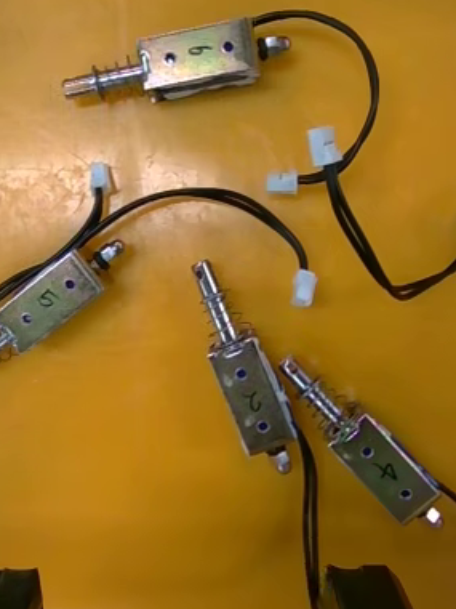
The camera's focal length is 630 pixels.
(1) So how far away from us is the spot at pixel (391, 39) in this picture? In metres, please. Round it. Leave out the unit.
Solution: 0.17
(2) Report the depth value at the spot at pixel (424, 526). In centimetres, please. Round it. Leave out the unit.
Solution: 18
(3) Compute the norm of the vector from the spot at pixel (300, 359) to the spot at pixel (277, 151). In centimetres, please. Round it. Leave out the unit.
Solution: 6
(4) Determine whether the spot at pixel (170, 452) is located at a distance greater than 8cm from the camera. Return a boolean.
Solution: true
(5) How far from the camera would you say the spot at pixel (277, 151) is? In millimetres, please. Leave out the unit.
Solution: 174
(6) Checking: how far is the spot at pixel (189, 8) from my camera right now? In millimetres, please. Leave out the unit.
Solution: 171
